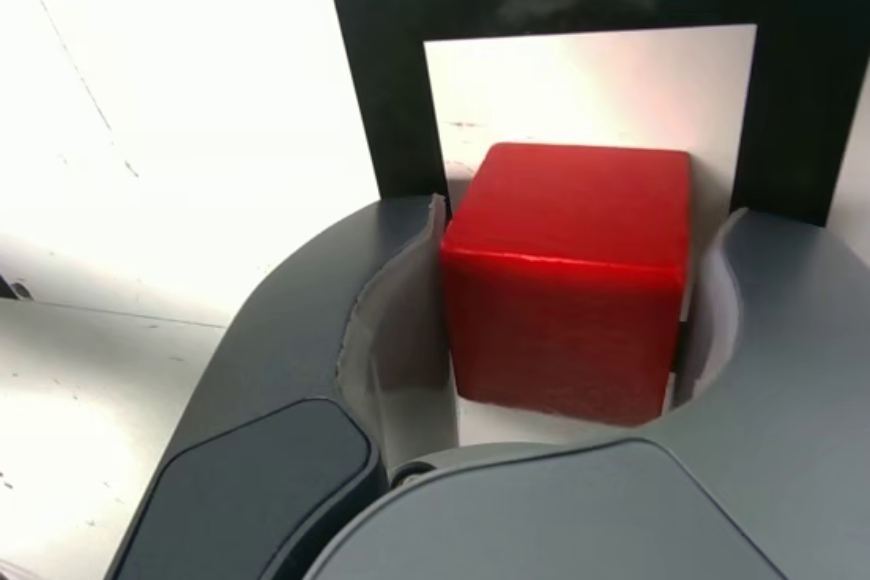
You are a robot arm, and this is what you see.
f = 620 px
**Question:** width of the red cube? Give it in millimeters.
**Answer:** 39

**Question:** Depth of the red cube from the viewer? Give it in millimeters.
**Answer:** 102

